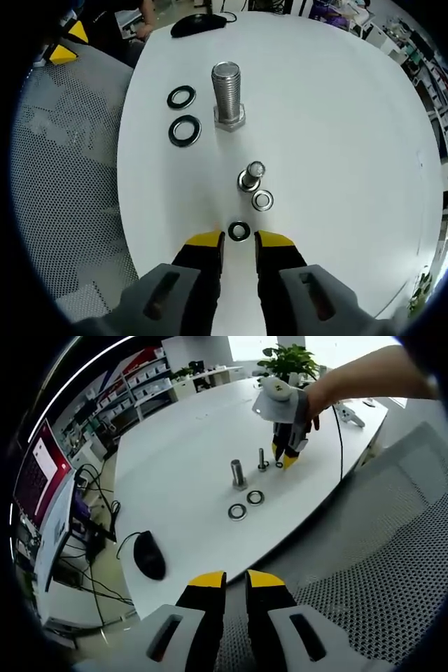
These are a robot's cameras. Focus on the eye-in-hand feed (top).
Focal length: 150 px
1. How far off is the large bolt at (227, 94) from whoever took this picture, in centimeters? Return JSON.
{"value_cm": 9.4}
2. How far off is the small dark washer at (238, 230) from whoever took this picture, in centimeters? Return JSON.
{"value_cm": 12.2}
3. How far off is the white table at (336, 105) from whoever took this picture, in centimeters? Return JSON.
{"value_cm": 14.6}
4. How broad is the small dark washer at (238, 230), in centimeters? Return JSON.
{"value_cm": 1.9}
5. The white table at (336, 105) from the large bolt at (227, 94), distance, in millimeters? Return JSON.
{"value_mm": 153}
